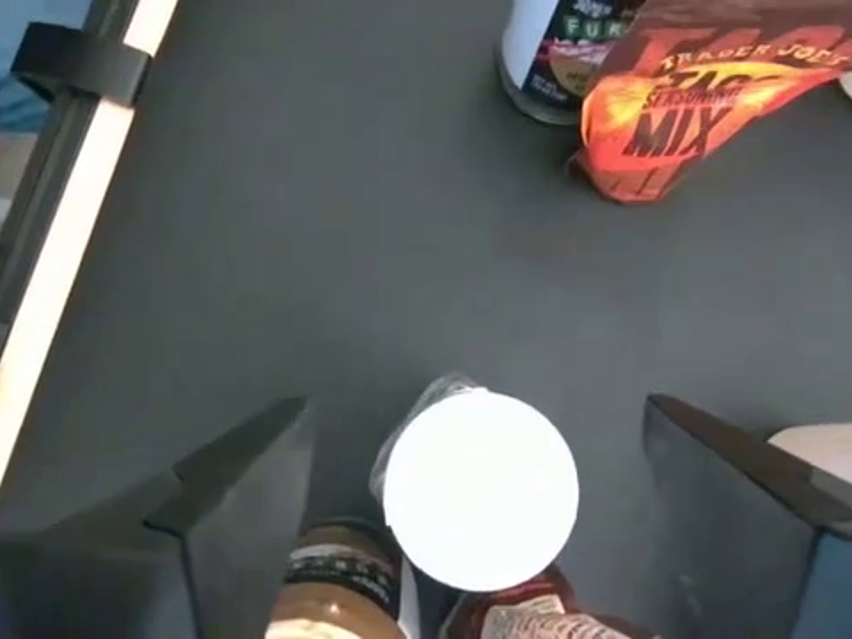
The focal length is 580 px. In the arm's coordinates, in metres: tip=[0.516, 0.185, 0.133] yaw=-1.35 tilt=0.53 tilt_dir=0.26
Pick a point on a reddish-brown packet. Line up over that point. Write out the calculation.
Reddish-brown packet: at (712, 61)
Where the gripper would land: (457, 421)
Gap right in the picture ≈ 0.073 m
Gap up in the picture ≈ 0.098 m
Picture right, in the arm's axes = (cos(yaw), sin(yaw)) = (cos(-1.35), sin(-1.35)) = (0.219, -0.976)
Picture up, in the arm's axes = (-sin(yaw), cos(yaw)) = (0.976, 0.219)
Move = gap right × picture right + gap up × picture up = 0.073 × (0.219, -0.976) + 0.098 × (0.976, 0.219) = (0.112, -0.050) m
Target = tip + move = (0.516, 0.185) + (0.112, -0.050) = (0.628, 0.135) m
Length of the move = √(0.112² + (-0.050)²) = 0.123 m
Lined up before moving (within 0.02 m)? 0.123 ≥ 0.02, so no
